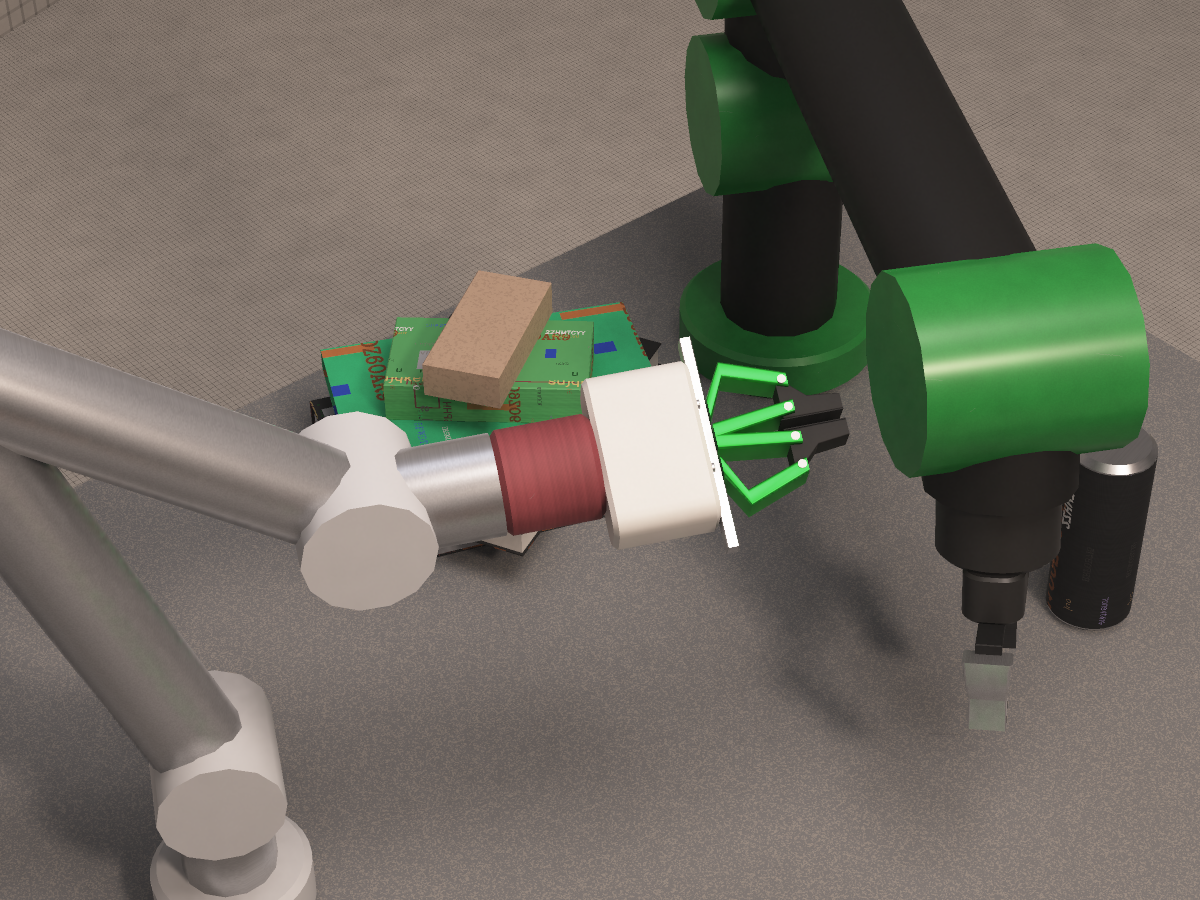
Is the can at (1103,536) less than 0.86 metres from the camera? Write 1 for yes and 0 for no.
0

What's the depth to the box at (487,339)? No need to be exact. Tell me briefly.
Looking through the camera, the box at (487,339) is about 1.5 metres away.

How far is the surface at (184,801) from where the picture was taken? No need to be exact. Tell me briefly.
In camera coordinates, the surface at (184,801) has a depth of 1.2 metres.

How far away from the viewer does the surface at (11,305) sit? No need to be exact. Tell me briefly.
The surface at (11,305) has a depth from the camera of 3.3 metres.

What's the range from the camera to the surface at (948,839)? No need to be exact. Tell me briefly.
The depth of the surface at (948,839) is 1.4 metres.

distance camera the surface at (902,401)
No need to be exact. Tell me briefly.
In camera coordinates, the surface at (902,401) has a depth of 1.2 metres.

